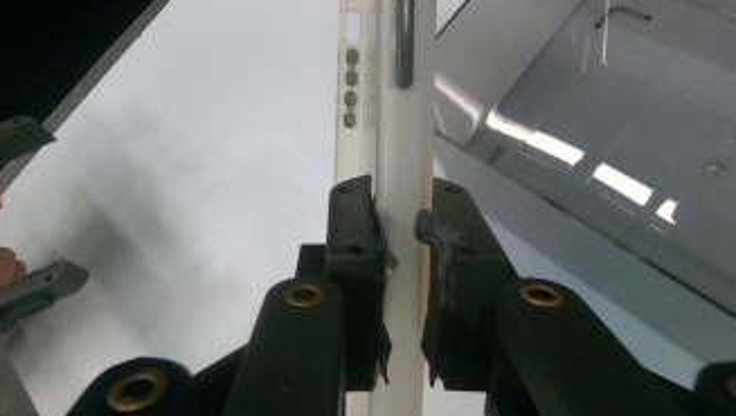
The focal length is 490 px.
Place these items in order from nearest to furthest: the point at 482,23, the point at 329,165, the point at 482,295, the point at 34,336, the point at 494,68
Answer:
the point at 482,295 < the point at 482,23 < the point at 494,68 < the point at 329,165 < the point at 34,336

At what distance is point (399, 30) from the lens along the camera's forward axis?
0.289ft

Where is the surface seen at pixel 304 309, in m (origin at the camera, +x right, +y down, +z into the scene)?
(-0.009, 0.014, 0.070)

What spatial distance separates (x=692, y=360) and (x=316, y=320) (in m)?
0.226

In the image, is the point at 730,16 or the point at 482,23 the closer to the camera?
the point at 482,23

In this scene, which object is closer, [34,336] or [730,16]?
[730,16]

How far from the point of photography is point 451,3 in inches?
12.92

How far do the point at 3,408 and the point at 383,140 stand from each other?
1.473m

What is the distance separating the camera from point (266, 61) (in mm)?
367

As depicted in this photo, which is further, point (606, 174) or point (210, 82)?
point (210, 82)

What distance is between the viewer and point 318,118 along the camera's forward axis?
0.335 m

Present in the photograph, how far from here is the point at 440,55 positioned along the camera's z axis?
0.698 ft

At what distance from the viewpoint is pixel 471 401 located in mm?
252

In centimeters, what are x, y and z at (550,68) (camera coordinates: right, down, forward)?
(10.7, -8.3, 29.1)

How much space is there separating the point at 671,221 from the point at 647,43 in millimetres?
103

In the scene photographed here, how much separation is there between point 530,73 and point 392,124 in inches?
9.18

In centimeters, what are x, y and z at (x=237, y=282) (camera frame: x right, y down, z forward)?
(-8.5, 4.8, 31.7)

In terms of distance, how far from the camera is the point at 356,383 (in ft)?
0.273

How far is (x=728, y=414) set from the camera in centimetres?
5.6

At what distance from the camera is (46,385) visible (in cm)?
34.1

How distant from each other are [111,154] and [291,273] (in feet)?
0.667

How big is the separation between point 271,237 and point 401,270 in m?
0.236

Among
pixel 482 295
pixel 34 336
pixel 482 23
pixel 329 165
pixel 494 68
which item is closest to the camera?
pixel 482 295
